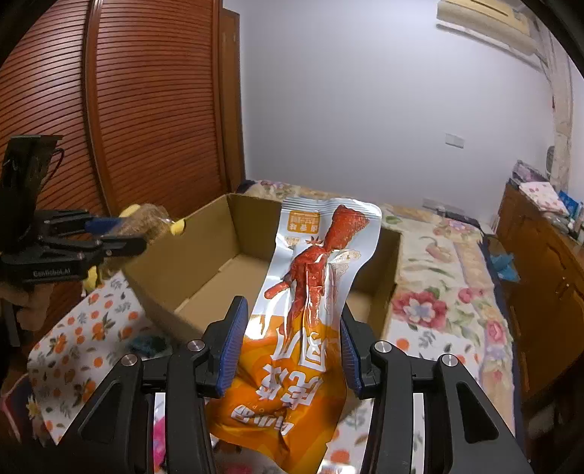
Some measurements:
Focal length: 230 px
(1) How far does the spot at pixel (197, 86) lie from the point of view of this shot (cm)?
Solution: 89.2 centimeters or so.
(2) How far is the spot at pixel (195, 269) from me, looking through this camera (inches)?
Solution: Somewhere near 14.2 inches.
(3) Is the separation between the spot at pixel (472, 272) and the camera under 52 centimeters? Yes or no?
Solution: No
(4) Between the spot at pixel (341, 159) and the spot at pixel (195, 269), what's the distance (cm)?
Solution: They're about 183.3 centimeters apart.
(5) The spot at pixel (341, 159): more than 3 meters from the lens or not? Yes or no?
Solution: No
